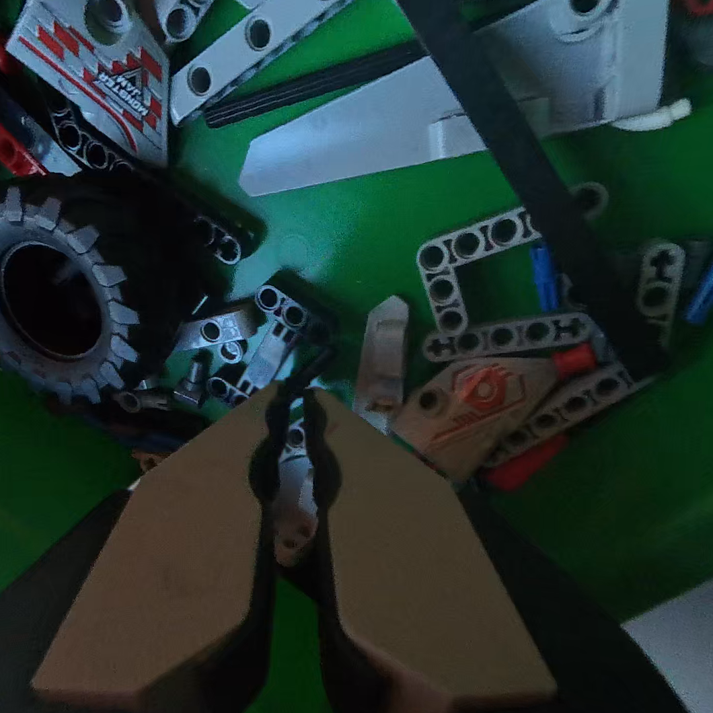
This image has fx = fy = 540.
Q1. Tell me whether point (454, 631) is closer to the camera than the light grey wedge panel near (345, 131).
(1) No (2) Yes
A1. 2

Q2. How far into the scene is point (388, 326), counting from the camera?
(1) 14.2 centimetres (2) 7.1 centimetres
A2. 1

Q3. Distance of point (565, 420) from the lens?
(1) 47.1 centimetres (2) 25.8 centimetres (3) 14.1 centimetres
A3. 3

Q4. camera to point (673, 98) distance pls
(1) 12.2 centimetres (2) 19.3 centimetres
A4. 1

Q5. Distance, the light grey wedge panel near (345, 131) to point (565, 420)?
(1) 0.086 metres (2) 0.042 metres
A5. 1

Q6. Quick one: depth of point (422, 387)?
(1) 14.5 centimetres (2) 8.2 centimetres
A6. 1

